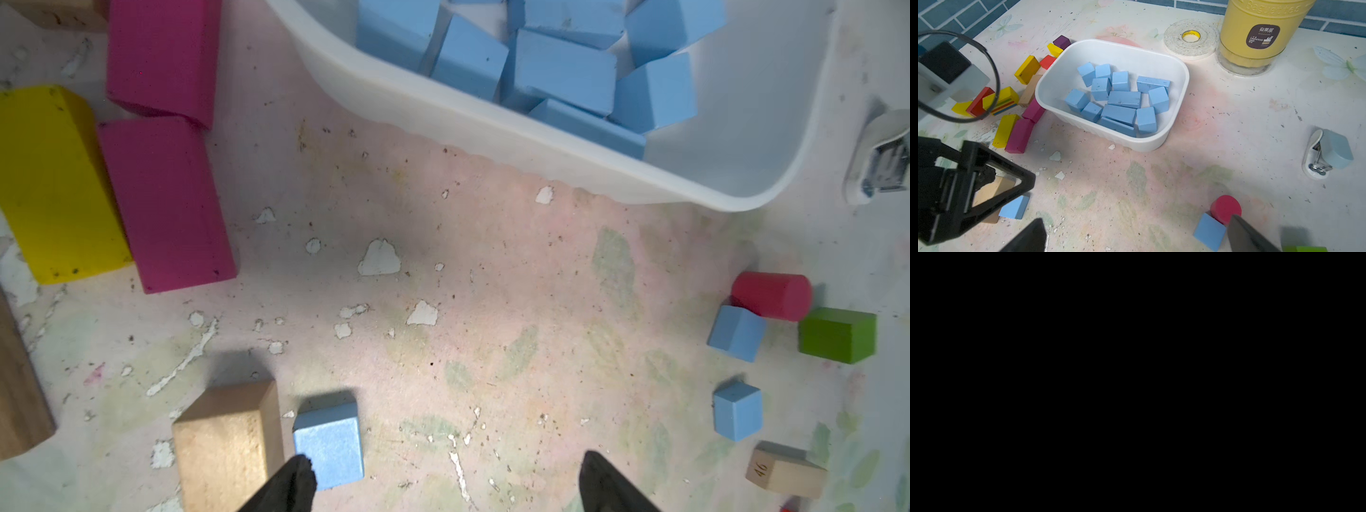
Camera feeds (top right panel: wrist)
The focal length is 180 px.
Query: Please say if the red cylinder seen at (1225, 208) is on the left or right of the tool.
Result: right
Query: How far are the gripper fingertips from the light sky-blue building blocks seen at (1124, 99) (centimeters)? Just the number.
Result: 26.8
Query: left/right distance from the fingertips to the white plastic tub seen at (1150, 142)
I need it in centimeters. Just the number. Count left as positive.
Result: -2.4
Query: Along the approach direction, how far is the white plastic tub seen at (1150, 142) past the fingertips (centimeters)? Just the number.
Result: 15.3
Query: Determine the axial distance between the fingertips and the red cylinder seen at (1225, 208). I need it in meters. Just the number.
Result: 0.096
